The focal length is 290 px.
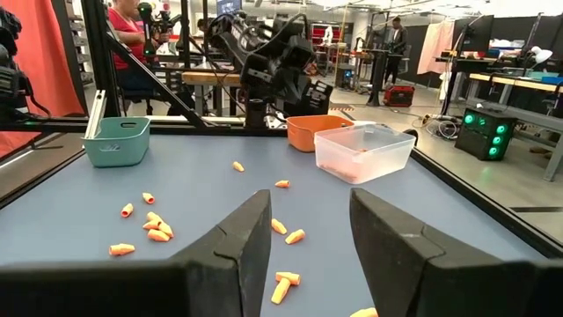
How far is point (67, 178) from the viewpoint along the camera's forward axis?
0.486 m

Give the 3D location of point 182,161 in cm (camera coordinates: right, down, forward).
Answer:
(-20.0, 0.8, 57.9)

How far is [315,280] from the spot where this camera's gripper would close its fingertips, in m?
0.227

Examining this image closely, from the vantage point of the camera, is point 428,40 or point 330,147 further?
point 428,40

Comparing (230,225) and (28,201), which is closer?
(230,225)

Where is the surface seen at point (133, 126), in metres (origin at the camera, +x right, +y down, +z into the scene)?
(-0.338, -0.072, 0.651)

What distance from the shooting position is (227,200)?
1.472ft

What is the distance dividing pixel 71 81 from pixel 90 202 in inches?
143.63

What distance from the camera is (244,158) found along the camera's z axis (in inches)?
24.03

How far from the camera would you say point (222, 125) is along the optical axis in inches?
29.35

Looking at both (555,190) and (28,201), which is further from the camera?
(555,190)

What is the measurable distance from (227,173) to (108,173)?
0.212 meters

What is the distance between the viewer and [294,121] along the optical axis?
0.705m

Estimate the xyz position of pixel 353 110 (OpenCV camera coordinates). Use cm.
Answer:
(108.1, -70.8, 428.1)

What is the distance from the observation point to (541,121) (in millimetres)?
2799

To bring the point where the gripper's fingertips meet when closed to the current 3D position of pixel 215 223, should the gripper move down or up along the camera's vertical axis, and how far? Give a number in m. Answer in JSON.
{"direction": "down", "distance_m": 0.071}

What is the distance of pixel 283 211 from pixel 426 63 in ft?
14.562

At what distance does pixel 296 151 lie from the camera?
0.660 metres

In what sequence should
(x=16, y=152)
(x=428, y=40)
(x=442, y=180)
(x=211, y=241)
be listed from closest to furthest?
(x=211, y=241) → (x=442, y=180) → (x=16, y=152) → (x=428, y=40)

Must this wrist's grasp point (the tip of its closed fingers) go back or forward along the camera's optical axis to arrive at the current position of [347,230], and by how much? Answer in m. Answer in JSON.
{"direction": "forward", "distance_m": 0.281}

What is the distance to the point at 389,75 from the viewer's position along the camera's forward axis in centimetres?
463.5

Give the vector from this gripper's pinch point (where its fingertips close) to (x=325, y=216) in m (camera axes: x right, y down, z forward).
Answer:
(0.055, 0.067, 0.311)

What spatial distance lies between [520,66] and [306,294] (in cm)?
381.3

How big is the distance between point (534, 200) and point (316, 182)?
2.660 metres

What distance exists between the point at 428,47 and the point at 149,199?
4510 mm

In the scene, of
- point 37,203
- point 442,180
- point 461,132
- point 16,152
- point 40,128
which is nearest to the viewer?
point 37,203

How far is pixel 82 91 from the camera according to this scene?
130.55 inches
